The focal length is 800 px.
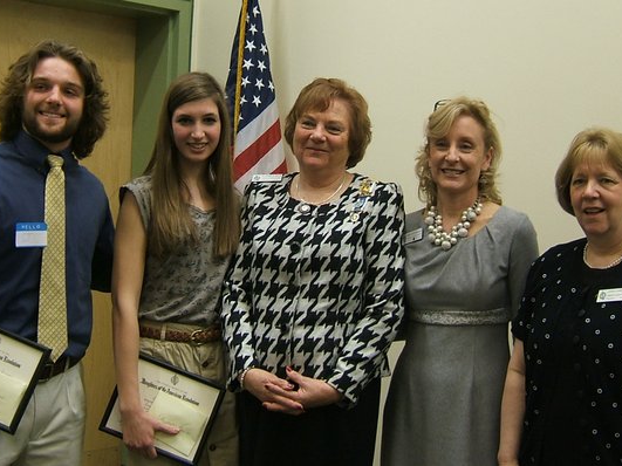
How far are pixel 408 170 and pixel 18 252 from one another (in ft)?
4.86

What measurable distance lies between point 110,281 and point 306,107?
753mm

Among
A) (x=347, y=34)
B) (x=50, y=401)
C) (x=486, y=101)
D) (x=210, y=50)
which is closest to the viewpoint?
(x=50, y=401)

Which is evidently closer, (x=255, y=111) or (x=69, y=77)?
(x=69, y=77)

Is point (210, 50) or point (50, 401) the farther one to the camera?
point (210, 50)

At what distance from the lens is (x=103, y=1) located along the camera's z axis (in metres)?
3.77

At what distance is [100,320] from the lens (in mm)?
3998

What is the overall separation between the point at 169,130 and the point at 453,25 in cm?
113

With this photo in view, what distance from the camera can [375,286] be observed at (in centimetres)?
200

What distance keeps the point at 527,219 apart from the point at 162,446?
3.57ft

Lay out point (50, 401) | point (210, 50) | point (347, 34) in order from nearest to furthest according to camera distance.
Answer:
point (50, 401) → point (347, 34) → point (210, 50)

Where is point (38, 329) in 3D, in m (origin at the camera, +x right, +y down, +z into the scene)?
(-0.66, 0.24, 1.96)

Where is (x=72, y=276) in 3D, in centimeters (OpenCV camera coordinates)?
(-60, 11, 204)

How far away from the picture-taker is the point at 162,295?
2109 mm

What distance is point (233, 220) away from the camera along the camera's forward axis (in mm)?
2143

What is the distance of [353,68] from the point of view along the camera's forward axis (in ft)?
10.4

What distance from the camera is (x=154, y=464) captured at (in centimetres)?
208

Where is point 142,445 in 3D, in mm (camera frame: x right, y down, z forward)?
(-427, 538, 2039)

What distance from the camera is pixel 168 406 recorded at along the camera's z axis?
2.06 meters

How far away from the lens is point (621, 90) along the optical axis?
221cm

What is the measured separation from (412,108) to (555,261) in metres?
1.18

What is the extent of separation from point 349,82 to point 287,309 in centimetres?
145
